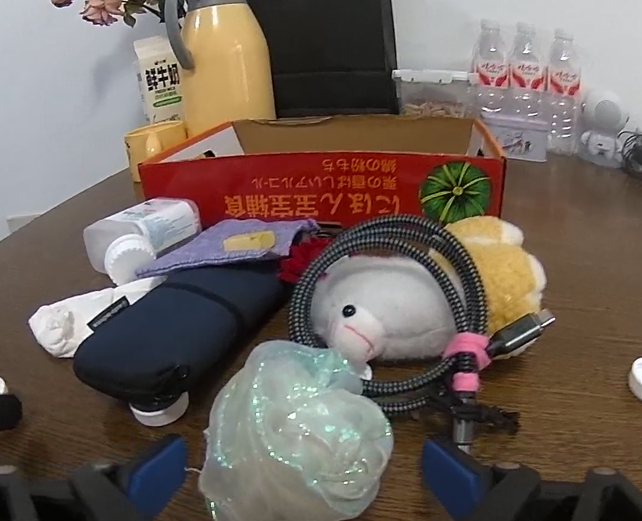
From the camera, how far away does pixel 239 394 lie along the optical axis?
0.454 ft

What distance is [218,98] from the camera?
60.7 cm

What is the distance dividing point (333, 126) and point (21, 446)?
0.505 m

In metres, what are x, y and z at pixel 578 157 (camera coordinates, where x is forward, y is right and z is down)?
(0.679, 0.449, -0.198)

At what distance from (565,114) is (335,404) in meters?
0.726

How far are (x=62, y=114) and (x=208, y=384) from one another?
43.25 inches

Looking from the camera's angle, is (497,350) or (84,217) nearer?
(497,350)

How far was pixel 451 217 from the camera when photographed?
359 mm

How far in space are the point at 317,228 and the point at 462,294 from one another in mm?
172

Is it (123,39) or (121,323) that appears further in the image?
(123,39)

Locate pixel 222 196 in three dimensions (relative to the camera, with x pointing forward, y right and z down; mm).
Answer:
(396, -88, -59)

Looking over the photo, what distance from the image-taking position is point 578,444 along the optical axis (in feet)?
0.542

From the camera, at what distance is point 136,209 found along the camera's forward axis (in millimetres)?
360

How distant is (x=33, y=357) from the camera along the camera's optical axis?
252 millimetres

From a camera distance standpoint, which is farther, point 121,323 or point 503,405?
point 121,323

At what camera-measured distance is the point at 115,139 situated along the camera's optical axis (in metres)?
0.990

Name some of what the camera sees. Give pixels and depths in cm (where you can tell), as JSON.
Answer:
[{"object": "plush toy", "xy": [397, 305], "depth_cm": 20.4}, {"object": "open red cardboard box", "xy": [325, 191], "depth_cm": 37.4}, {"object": "shimmery organza pouch", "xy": [298, 443], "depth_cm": 12.2}, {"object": "navy pouch", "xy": [181, 329], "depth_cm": 20.9}, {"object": "braided cable", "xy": [433, 371]}]

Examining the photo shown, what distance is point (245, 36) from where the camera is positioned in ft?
1.935
